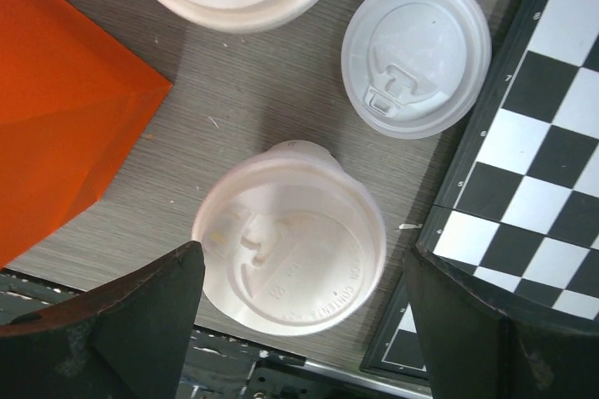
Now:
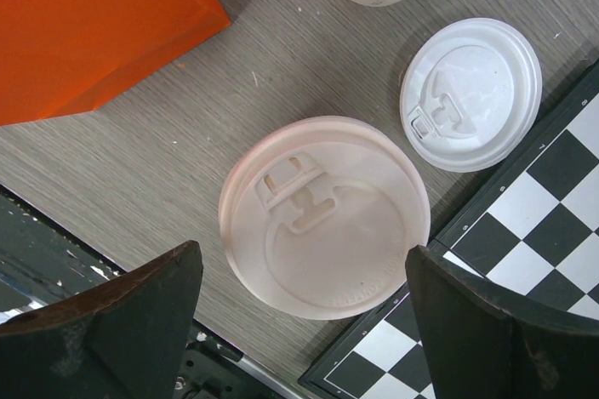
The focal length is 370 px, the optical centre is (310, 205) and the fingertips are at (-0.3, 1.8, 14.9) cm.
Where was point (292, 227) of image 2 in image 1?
[254, 264]
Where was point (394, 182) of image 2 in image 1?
[326, 201]
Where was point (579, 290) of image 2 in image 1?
out of view
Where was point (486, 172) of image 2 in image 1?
[463, 121]
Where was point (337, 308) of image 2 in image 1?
[321, 319]
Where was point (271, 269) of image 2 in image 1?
[252, 304]
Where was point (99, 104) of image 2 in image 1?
[100, 194]
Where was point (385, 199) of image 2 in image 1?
[325, 217]
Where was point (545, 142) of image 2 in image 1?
[510, 72]
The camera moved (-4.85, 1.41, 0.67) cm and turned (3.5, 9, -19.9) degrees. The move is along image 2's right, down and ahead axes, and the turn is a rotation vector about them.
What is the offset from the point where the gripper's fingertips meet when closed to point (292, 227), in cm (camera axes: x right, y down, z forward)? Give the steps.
In image 1: (254, 264)
Lens distortion: small
Without the rotation = (254, 264) rotated by (-3.5, -9, 19.9) degrees = (171, 256)
Disparity in x = 171 - 292 = -121 px
Pixels from centre = 171 - 310 = -139 px
Depth = (focal length * move right - pixels from centre * move ahead) / disparity = (370 * (-4.85) - (-139) * 0.67) / (-121) = (-1794.5 - (-93.13)) / (-121) = -1701.37 / (-121) = 14.1 cm
Right of the camera = (x - centre x) * depth / focal length = (292 - 310) * 14.1 / 370 = -0.7 cm
Down from the camera = (y - centre y) * depth / focal length = (227 - 205) * 14.1 / 370 = 0.8 cm
Offset = (right, down, depth) - fingertips = (-0.7, 0.8, 14.1) - (-0.3, 1.8, 14.9) = (-0.4, -1.0, -0.8) cm
If I closed now, would that point be between the fingertips? maybe
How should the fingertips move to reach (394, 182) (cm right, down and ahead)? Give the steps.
In image 1: (326, 201)
Lens distortion: small
Without the rotation = (326, 201) rotated by (-3.5, -9, 19.9) degrees = (265, 219)
Disparity in x = 265 - 394 = -129 px
Pixels from centre = 265 - 310 = -45 px
Depth = (focal length * move right - pixels from centre * move ahead) / disparity = (370 * (-4.85) - (-45) * 0.67) / (-129) = (-1794.5 - (-30.15)) / (-129) = -1764.35 / (-129) = 13.7 cm
Right of the camera = (x - centre x) * depth / focal length = (394 - 310) * 13.7 / 370 = 3.1 cm
Down from the camera = (y - centre y) * depth / focal length = (182 - 205) * 13.7 / 370 = -0.9 cm
Offset = (right, down, depth) - fingertips = (3.1, -0.9, 13.7) - (-0.3, 1.8, 14.9) = (3.4, -2.7, -1.2) cm
If I closed now, would that point be between the fingertips? no
